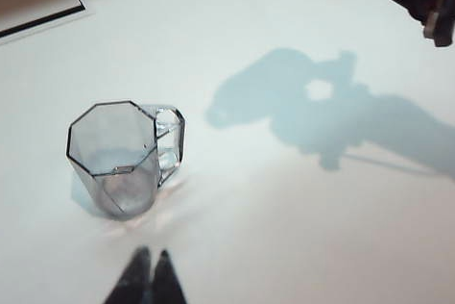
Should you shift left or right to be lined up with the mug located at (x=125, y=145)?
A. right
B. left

B.

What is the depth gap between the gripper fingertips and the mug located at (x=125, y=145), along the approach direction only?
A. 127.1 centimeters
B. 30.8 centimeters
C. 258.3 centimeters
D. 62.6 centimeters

B.

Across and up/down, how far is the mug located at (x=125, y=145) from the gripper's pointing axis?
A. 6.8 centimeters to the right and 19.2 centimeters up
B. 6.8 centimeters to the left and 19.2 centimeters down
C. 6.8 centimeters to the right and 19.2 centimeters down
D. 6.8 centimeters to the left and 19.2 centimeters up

B.

